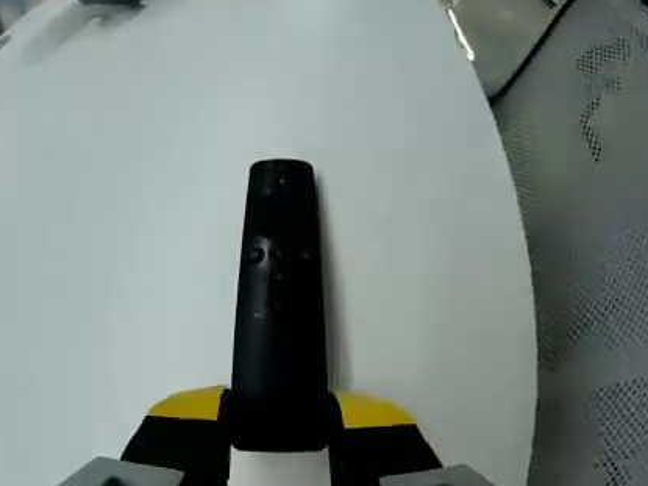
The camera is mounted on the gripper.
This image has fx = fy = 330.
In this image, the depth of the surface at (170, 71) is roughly 25.3 cm.
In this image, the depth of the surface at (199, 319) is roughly 15.6 cm.
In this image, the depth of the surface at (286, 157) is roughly 20.2 cm.
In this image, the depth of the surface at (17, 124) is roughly 23.3 cm.
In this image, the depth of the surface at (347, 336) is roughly 15.5 cm.
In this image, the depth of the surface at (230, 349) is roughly 15.0 cm.
